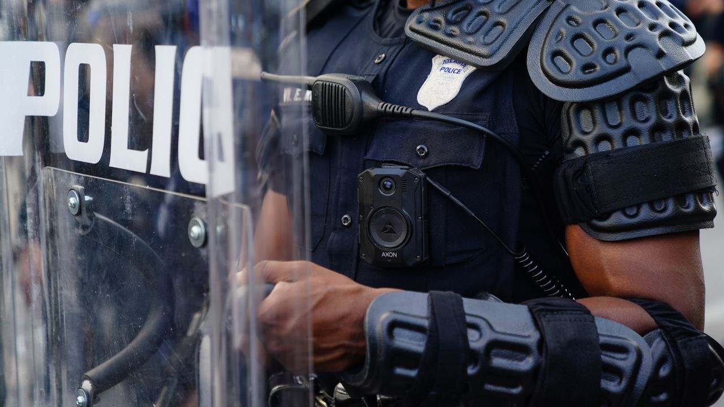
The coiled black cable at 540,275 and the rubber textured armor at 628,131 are 177 mm apart.
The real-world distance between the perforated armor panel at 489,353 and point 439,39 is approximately 333 mm.
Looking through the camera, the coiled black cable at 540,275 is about 1163 mm away.
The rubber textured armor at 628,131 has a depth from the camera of 1077 mm.
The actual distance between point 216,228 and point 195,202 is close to 46 mm.
